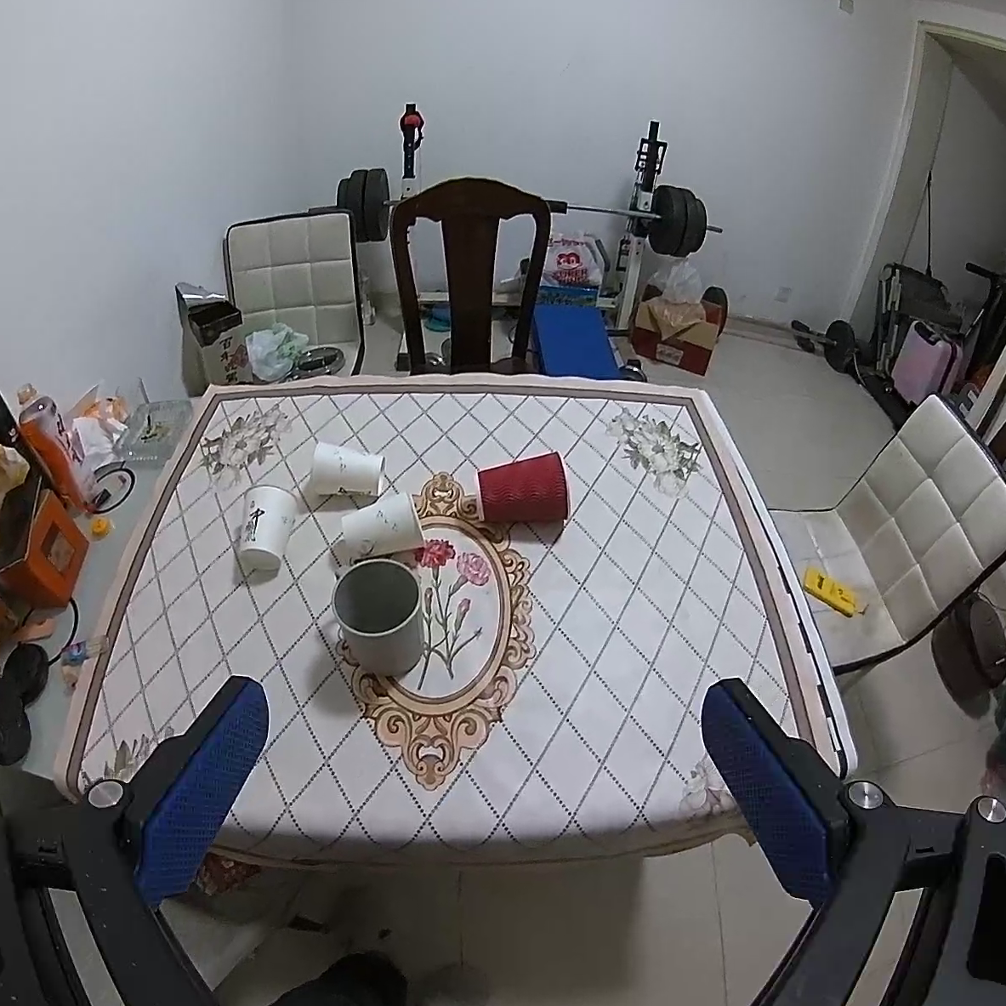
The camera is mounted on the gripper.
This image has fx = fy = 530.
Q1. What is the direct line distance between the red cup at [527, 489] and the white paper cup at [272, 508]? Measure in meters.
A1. 0.301 meters

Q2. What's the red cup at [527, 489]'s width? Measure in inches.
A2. 2.8 inches

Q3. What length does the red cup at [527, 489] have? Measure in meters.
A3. 0.103 meters

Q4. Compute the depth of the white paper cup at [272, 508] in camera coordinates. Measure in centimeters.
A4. 58.4 centimeters

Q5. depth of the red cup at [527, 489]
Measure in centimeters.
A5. 60.6 centimeters

